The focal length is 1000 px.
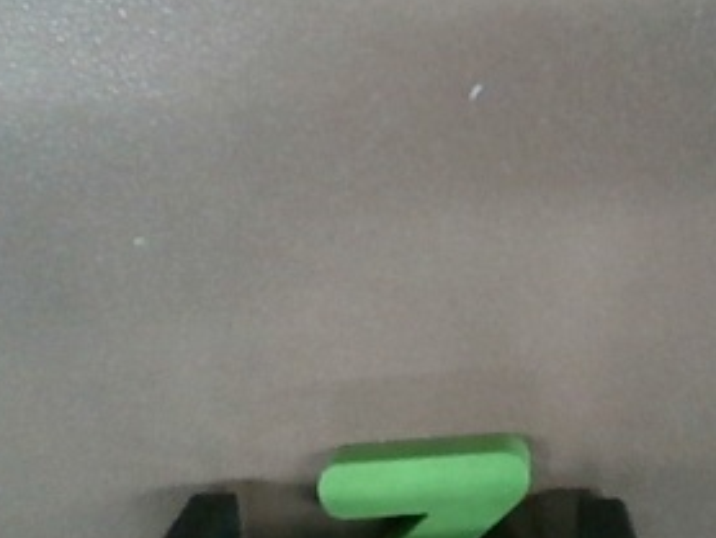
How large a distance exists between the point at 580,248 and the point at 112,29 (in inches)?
3.02

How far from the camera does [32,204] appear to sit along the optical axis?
157 millimetres

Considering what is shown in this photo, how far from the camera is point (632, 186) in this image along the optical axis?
145 mm

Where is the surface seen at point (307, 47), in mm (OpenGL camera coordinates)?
(-7, 33, -146)

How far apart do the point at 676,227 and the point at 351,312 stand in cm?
5.1

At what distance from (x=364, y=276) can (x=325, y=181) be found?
0.016 metres

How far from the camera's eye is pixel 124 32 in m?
0.149

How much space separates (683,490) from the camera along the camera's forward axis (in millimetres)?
155

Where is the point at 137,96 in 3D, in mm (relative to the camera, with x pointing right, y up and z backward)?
(-32, 26, -151)

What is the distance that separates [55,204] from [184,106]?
0.025 m

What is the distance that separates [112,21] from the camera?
14.9 cm

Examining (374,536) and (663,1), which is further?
(374,536)

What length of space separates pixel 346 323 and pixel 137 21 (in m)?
0.054

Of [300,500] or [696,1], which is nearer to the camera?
[696,1]

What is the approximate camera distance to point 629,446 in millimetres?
154

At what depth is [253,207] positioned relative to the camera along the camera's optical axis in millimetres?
153

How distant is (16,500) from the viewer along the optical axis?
0.553 ft

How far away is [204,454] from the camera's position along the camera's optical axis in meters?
0.163

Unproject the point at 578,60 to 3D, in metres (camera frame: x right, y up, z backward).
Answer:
(0.032, 0.030, -0.142)

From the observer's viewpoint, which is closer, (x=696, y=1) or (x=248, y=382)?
(x=696, y=1)

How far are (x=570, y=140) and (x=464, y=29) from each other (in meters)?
0.022
